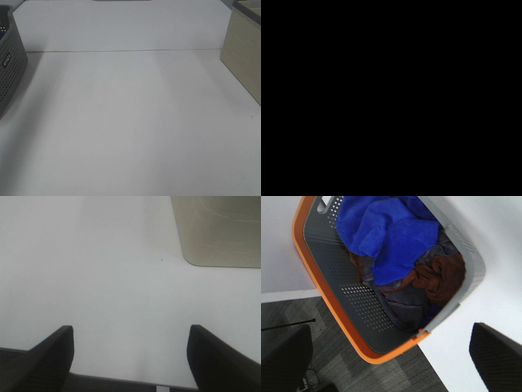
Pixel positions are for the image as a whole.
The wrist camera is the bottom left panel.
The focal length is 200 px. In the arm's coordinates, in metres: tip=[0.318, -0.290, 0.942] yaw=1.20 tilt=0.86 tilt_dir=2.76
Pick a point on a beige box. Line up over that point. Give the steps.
Beige box: at (220, 228)
Going straight down, the gripper lands at: (124, 375)
Error right in the image ≈ 0.153 m
Error up in the image ≈ 0.214 m
Image right, in the arm's axes = (cos(yaw), sin(yaw)) = (cos(1.20), sin(1.20)) = (0.362, 0.932)
Image up, in the arm's axes = (-sin(yaw), cos(yaw)) = (-0.932, 0.362)
Move = error right × image right + error up × image up = 0.153 × (0.362, 0.932) + 0.214 × (-0.932, 0.362) = (-0.144, 0.220) m
Target = tip + move = (0.318, -0.290) + (-0.144, 0.220) = (0.174, -0.070) m
Length of the move = √((-0.144)² + 0.220²) = 0.263 m
Lined up before moving (within 0.02 m)? 0.263 ≥ 0.02, so no
